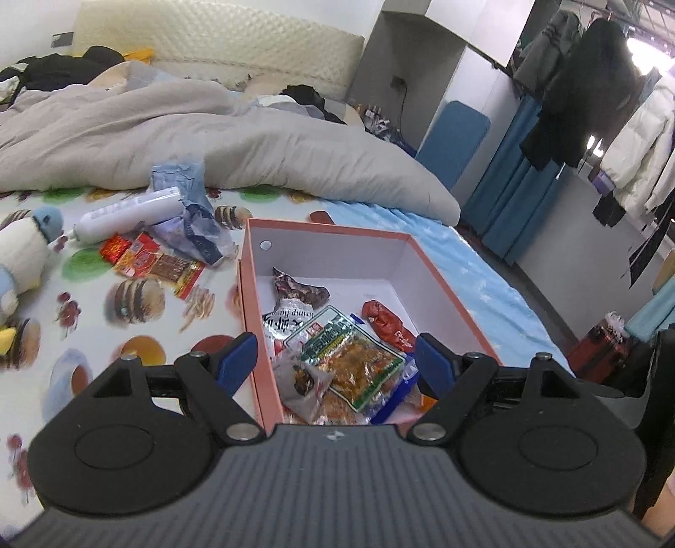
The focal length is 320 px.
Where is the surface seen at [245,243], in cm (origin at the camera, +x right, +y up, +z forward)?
(-13.6, 3.1, 45.1)

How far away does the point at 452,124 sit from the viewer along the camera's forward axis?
65.22 inches

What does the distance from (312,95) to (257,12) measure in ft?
2.233

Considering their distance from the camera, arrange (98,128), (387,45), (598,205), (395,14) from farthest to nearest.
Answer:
(387,45), (395,14), (598,205), (98,128)

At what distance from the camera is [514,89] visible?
1.763 m

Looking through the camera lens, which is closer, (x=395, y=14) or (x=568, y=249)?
(x=395, y=14)

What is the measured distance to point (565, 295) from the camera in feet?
6.132

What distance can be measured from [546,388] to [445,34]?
2091mm

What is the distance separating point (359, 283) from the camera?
2.039 feet

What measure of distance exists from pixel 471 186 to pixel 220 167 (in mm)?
2162

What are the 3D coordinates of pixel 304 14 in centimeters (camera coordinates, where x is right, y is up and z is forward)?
(-20.5, 154.8, 149.0)

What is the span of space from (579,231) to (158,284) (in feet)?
7.836

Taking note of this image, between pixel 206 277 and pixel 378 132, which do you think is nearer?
pixel 206 277

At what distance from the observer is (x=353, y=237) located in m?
0.556

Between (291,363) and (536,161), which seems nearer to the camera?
(291,363)

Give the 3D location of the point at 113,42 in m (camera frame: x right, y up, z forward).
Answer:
(-1.269, 1.256, 1.088)

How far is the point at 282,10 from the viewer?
1429mm

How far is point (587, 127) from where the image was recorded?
0.959 m

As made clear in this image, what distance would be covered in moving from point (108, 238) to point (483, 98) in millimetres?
2186

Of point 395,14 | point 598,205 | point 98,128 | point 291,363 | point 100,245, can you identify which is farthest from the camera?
point 395,14

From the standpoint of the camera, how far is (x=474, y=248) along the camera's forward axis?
228.8cm

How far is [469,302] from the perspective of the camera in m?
0.688

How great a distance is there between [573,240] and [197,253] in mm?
2316
